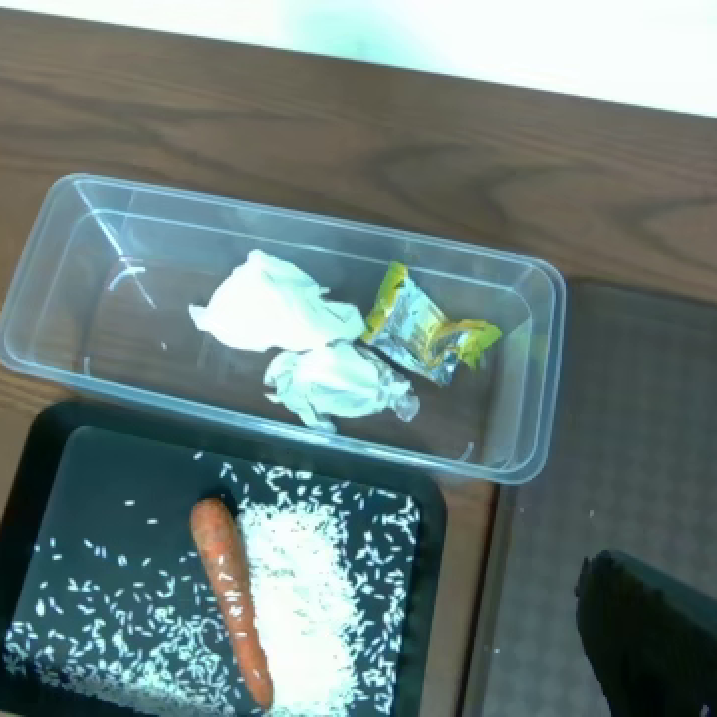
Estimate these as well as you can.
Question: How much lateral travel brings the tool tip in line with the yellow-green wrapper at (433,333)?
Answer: Close to 4.4 inches right.

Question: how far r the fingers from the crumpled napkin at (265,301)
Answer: Around 13.0 inches, I'd say.

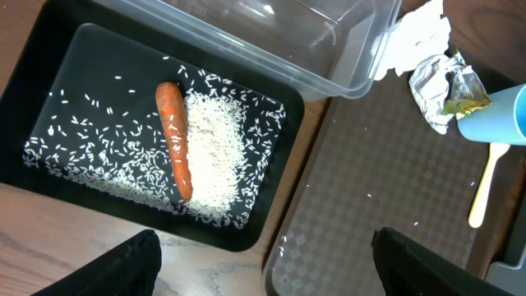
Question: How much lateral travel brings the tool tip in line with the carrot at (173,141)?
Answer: Close to 3.7 inches left.

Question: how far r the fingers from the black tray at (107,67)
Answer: Around 11.2 inches, I'd say.

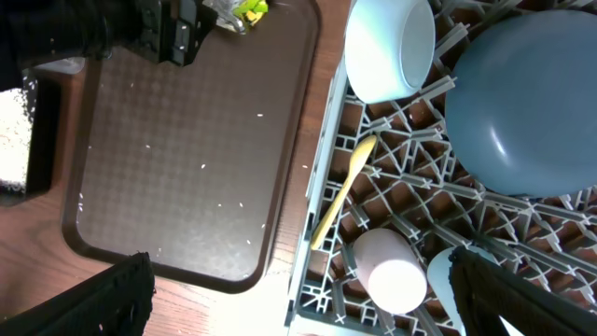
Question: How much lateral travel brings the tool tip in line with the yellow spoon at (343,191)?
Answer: Close to 2.3 inches right.

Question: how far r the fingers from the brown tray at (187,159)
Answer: Around 14.0 inches, I'd say.

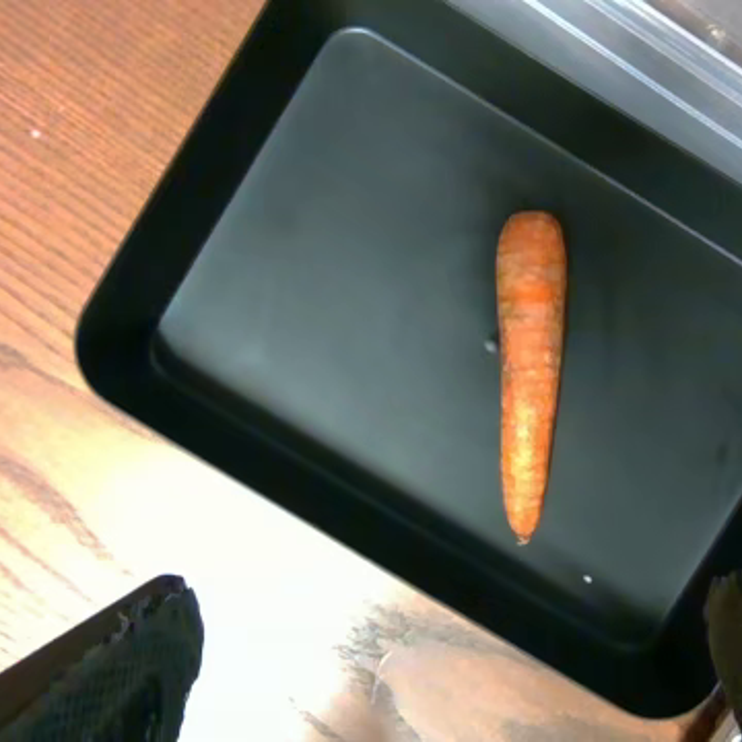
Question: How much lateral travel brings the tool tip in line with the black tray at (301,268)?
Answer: Close to 2.4 inches left.

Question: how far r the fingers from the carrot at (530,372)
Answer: Around 6.6 inches, I'd say.

